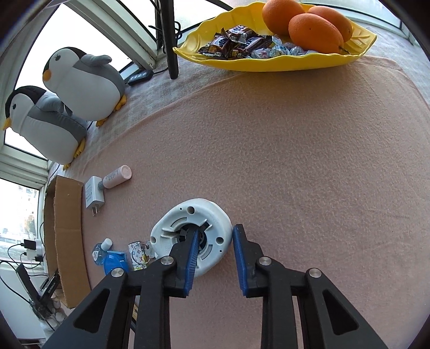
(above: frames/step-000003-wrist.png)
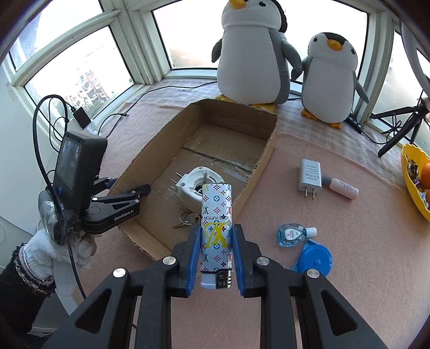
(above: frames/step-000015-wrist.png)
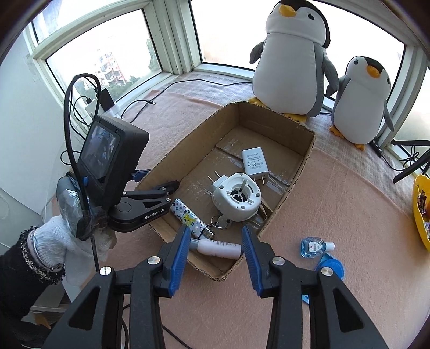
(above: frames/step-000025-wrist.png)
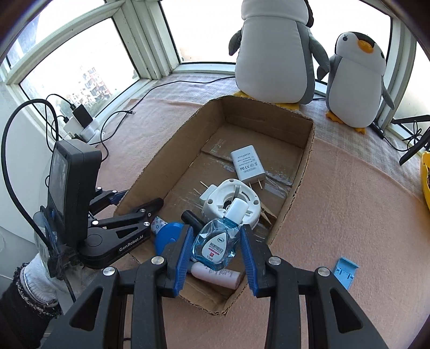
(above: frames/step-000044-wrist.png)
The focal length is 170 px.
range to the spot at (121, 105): 43.4 centimeters.
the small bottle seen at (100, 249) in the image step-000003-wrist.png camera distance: 19.0 centimeters.
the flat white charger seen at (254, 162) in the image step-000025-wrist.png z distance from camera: 25.1 centimeters.
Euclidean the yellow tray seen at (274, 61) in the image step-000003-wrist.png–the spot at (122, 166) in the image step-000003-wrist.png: 21.4 centimeters.
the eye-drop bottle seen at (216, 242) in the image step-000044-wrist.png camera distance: 11.5 centimeters.
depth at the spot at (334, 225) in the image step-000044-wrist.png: 18.0 centimeters.
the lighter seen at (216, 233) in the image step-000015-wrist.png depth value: 11.7 centimeters.
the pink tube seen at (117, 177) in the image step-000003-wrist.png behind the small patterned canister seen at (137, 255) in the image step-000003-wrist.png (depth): 2.7 centimeters.
